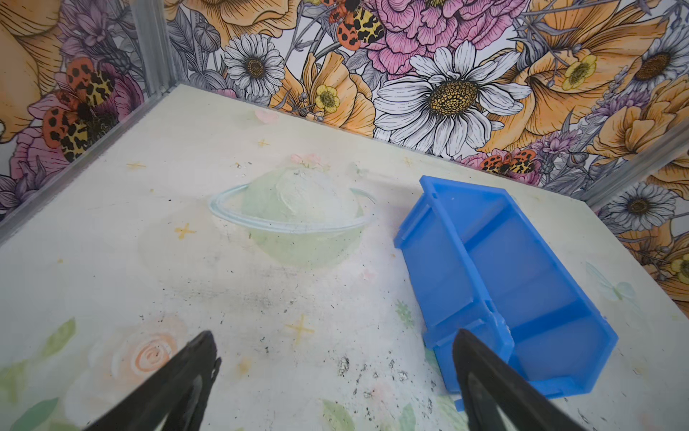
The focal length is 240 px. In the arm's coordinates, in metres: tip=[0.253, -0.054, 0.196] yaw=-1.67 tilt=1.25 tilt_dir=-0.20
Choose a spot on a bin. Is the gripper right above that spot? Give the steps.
Bin: pixel (440, 268)
Spot straight below the gripper: (278, 412)
Error right in the picture ≈ 0.171 m
Error up in the picture ≈ 0.128 m
Picture right, in the arm's axes = (cos(yaw), sin(yaw)) = (cos(-1.67), sin(-1.67)) = (-0.099, -0.995)
Picture up, in the arm's axes = (-sin(yaw), cos(yaw)) = (0.995, -0.099)
Move = error right × picture right + error up × picture up = 0.171 × (-0.099, -0.995) + 0.128 × (0.995, -0.099) = (0.110, -0.183) m
Target = tip + move = (0.253, -0.054) + (0.110, -0.183) = (0.363, -0.237) m
Length of the move = √(0.110² + (-0.183)²) = 0.214 m
Lined up (within 0.02 m)? 0.214 ≥ 0.02, so no
